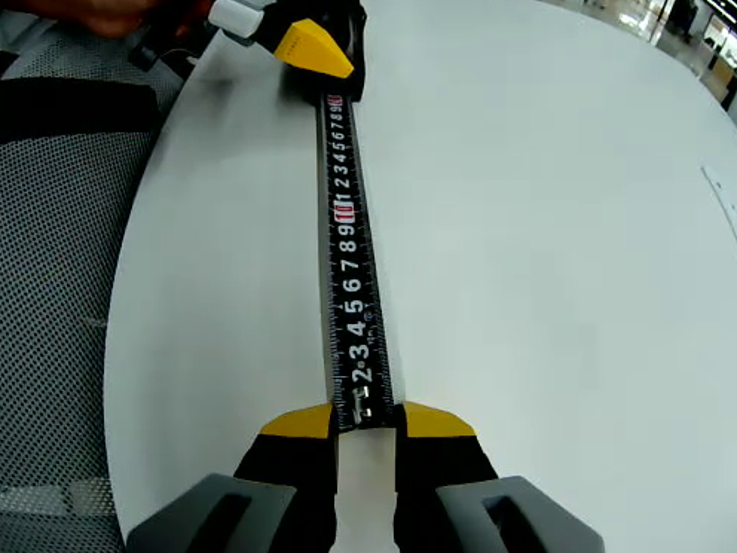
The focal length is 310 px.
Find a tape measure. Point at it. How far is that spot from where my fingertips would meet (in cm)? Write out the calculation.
Where the fingertips would meet: pixel (377, 391), depth ≈ 12.5 cm
Tape measure: pixel (361, 397), depth ≈ 10.8 cm
Forward = object depth - fingertip depth = 10.8 - 12.5 = -1.7 cm
Right of the fingertips ≈ -0.6 cm
Down from the fingertips ≈ -0.6 cm
Distance = sqrt(forward^2 + right^2 + down^2) = sqrt((-1.7)^2 + (-0.6)^2 + (-0.6)^2) = 1.9 cm
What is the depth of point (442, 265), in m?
0.15
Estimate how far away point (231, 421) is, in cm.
12.2
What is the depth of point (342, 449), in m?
0.12
